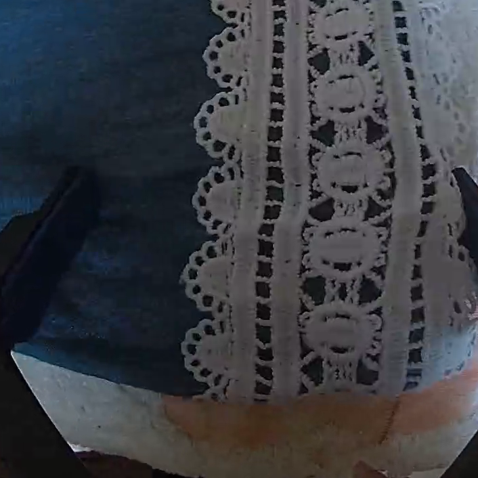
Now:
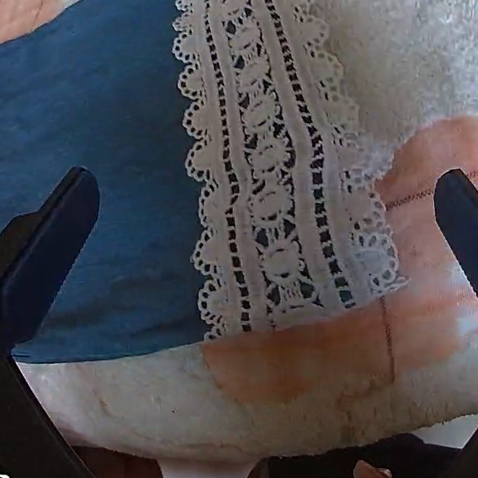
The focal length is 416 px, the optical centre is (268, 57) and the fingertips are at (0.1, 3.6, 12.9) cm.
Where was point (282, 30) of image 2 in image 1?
out of view
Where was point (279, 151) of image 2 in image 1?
[373, 168]
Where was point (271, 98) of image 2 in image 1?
[372, 78]
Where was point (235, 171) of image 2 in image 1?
[282, 166]
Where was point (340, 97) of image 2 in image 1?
[451, 106]
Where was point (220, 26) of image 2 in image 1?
out of view
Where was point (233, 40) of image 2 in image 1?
out of view
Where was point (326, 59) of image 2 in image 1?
[443, 44]
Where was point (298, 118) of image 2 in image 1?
[408, 125]
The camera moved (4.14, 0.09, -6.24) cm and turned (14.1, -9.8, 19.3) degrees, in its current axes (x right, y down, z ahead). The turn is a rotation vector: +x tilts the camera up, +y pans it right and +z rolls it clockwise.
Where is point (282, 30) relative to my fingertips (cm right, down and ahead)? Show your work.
Match in image 1: out of view, so can't triangulate
Depth: about 16.8 cm
Right of the camera = (x - centre x) * depth / focal length = (282 - 268) * 16.8 / 416 = 0.6 cm
Down from the camera = (y - centre y) * depth / focal length = (30 - 57) * 16.8 / 416 = -1.1 cm
Offset = (right, down, depth) - fingertips = (0.6, -1.1, 16.8) - (0.1, 3.6, 12.9) = (0.5, -4.7, 3.9) cm
Between the fingers? no
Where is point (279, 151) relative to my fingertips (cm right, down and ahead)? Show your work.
Match in image 1: (373, 168)
Lens distortion: small
With the camera's turn undone = (373, 168) rotated by (-14.1, 9.8, -19.3) degrees = (523, 235)
Shift in x = 523 - 279 = 244 px
Pixels from centre = 523 - 268 = 255 px
Depth = (focal length * move right - pixels from centre * move ahead) / shift = (416 * 4.14 - 255 * (-6.24)) / 244 = (1722.24 - (-1591.2)) / 244 = 3313.44 / 244 = 13.6 cm
Right of the camera = (x - centre x) * depth / focal length = (279 - 268) * 13.6 / 416 = 0.4 cm
Down from the camera = (y - centre y) * depth / focal length = (151 - 57) * 13.6 / 416 = 3.1 cm
Offset = (right, down, depth) - fingertips = (0.4, 3.1, 13.6) - (0.1, 3.6, 12.9) = (0.3, -0.5, 0.7) cm
Between the fingers? maybe
